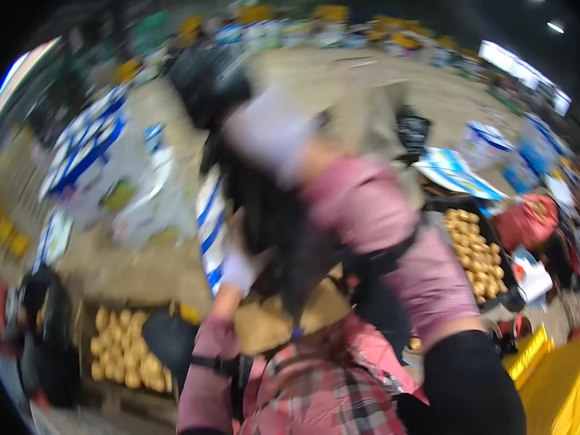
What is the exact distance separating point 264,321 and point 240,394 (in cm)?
18.0

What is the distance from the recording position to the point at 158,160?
942 mm

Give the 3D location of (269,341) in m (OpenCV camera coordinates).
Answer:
(-0.047, 0.262, 0.419)

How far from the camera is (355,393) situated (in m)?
0.211

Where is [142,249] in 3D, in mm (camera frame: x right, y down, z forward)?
(-752, 145, 944)

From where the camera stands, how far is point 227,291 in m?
0.393

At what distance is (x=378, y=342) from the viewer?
0.415 meters

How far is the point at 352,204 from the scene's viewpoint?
200mm

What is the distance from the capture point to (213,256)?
0.600 m

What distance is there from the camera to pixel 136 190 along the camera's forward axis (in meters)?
0.742

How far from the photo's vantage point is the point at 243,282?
405 millimetres

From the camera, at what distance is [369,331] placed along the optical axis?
42.9 centimetres

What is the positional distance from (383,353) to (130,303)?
2.993 ft

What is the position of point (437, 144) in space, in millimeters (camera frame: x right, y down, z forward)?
(1258, -665, 1551)

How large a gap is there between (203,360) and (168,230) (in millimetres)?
817
